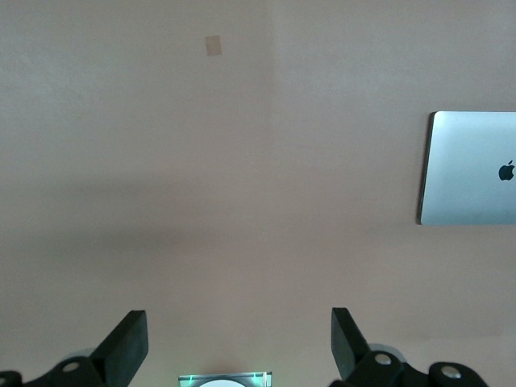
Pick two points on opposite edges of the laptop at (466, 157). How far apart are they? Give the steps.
Real span ≈ 21.2 cm
Opposite edges: (466, 111), (466, 224)
Span in pixels = 224 - 111 = 113 px
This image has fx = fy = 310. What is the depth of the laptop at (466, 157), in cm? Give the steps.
Distance from the camera = focal length · real span / span in pixels = 310 · 21.2 / 113 = 58.2 cm
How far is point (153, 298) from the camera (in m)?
0.603
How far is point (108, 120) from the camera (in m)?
0.522
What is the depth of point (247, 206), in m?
0.571
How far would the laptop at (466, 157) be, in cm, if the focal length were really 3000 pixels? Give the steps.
Distance from the camera = focal length · real span / span in pixels = 3000 · 21.2 / 113 = 562.8 cm
